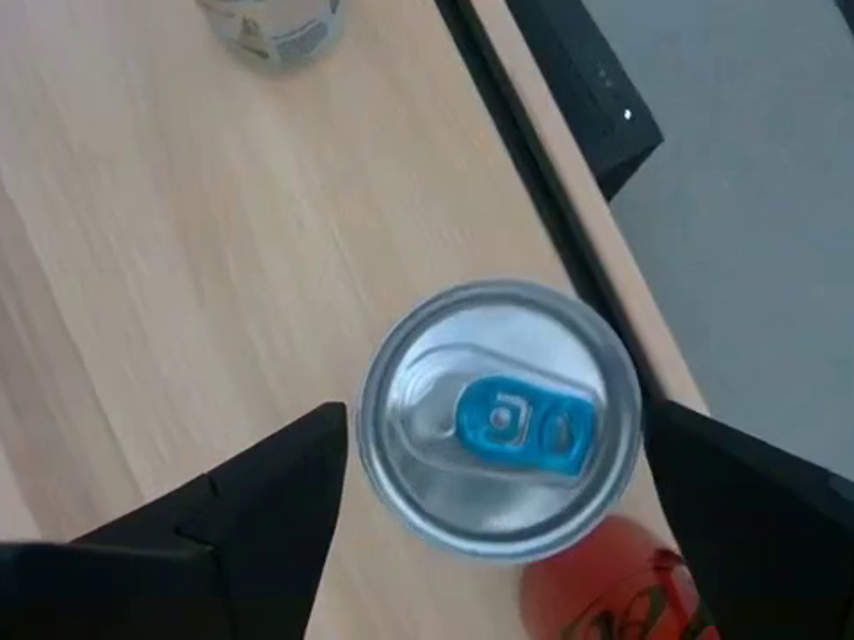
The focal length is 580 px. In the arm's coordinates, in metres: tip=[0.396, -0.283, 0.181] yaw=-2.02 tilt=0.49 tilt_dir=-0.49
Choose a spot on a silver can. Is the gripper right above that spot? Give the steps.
Silver can: pixel (499, 424)
Going straight down, the gripper lands at: (506, 422)
Gap right in the picture ~ -0.002 m
Gap up in the picture ~ 0.000 m
Picture right, in the arm's axes = (cos(yaw), sin(yaw)) = (cos(-2.02), sin(-2.02)) = (-0.434, -0.901)
Picture up, in the arm's axes = (-sin(yaw), cos(yaw)) = (0.901, -0.434)
Move = gap right * picture right + gap up * picture up = -0.002 * (-0.434, -0.901) + 0.000 * (0.901, -0.434) = (0.001, 0.002) m
New position = tip + move = (0.396, -0.283) + (0.001, 0.002) = (0.397, -0.281) m
Length of the move = sqrt(0.001**2 + 0.002**2) = 0.002 m
Lined up (within 0.02 m)? 0.002 < 0.02, so yes
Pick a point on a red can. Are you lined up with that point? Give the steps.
Red can: pixel (605, 592)
Going straight down, the gripper lands at: (506, 422)
Gap right in the picture ~ 0.035 m
Gap up in the picture ~ -0.052 m
Picture right, in the arm's axes = (cos(yaw), sin(yaw)) = (cos(-2.02), sin(-2.02)) = (-0.434, -0.901)
Picture up, in the arm's axes = (-sin(yaw), cos(yaw)) = (0.901, -0.434)
Move = gap right * picture right + gap up * picture up = 0.035 * (-0.434, -0.901) + (-0.052) * (0.901, -0.434) = (-0.062, -0.009) m
New position = tip + move = (0.396, -0.283) + (-0.062, -0.009) = (0.334, -0.292) m
Length of the move = sqrt((-0.062)**2 + (-0.009)**2) = 0.063 m
Lined up (within 0.02 m)? 0.063 >= 0.02, so no
